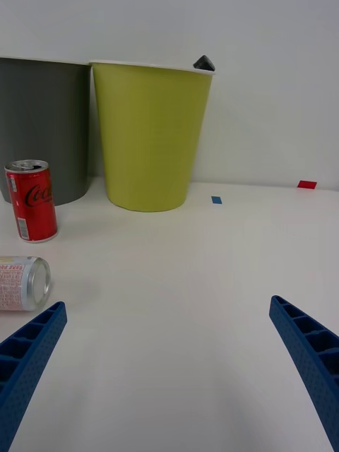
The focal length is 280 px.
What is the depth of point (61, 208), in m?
0.495
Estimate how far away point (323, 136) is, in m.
0.623
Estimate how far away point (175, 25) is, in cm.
50.9
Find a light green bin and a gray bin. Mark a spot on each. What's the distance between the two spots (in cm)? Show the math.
Light green bin: pixel (150, 132), depth ≈ 42.4 cm
Gray bin: pixel (49, 111), depth ≈ 41.4 cm
Gap in the image plane ≈ 15.3 cm
Depth gap = 42.4 - 41.4 = 1.0 cm
Distance = √(gap in the image plane² + depth gap²) = √(15.3² + 1.0²) = 15.3 cm
